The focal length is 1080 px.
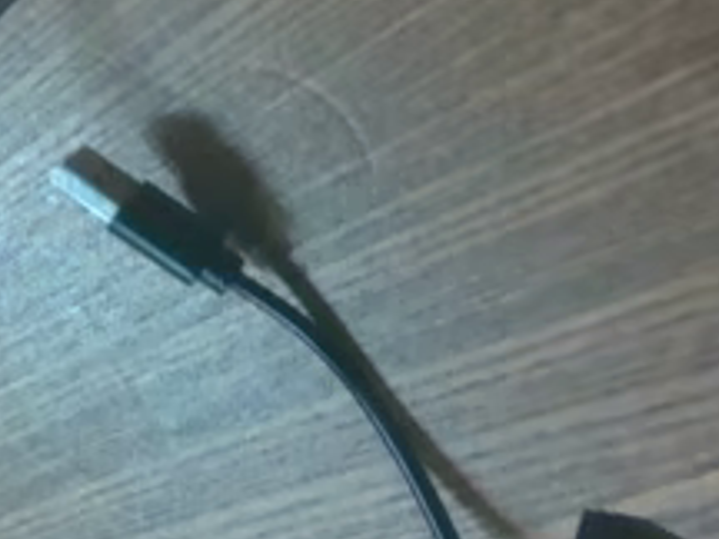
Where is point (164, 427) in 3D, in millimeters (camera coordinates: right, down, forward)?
(-36, 30, 203)

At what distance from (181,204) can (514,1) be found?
2.45 inches

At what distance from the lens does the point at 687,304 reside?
0.537 feet

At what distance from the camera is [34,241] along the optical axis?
20.5cm

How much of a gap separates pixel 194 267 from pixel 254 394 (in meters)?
0.028

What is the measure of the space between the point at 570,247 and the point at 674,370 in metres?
0.021

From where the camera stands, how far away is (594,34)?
0.521ft

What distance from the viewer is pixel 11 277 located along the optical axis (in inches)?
8.24

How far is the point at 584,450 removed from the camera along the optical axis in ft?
0.572

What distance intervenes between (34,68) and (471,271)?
3.45 inches

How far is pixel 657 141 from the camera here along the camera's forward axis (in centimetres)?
16.0

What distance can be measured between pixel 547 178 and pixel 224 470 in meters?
0.079

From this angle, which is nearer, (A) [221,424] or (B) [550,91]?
(B) [550,91]

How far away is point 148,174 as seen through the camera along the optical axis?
0.628ft

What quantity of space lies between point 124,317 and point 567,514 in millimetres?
81

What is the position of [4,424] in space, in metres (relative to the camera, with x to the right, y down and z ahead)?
(-0.073, 0.033, 0.219)

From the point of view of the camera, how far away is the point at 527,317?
6.79 inches

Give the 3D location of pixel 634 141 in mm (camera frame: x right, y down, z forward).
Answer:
(36, -18, 161)

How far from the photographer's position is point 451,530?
7.26 inches
